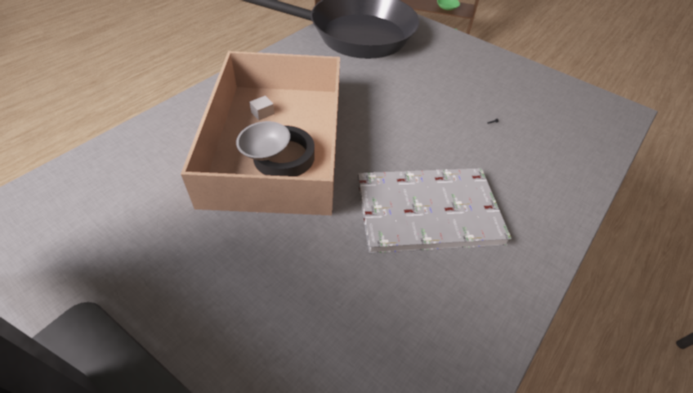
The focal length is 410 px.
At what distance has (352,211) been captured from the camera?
23.63 inches

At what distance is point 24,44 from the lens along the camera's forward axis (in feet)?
7.178

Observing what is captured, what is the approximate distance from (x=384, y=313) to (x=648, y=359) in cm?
120.9

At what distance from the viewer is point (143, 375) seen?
0.433 m

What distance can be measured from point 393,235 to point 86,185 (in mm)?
464

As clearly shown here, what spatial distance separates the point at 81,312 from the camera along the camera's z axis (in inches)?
18.65

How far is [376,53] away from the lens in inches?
33.44

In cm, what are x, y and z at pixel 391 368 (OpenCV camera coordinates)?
(5.0, 19.4, 45.9)

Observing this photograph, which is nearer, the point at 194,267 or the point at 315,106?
the point at 194,267

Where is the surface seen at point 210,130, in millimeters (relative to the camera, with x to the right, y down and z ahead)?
(-212, -103, 632)

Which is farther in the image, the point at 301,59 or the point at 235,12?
the point at 235,12

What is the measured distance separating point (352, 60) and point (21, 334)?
2.356 ft

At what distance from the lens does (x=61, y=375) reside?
327mm

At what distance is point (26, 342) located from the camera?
0.316m

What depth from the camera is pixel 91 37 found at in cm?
226.5

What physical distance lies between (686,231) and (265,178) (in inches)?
69.74

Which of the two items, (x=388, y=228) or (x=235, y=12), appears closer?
(x=388, y=228)
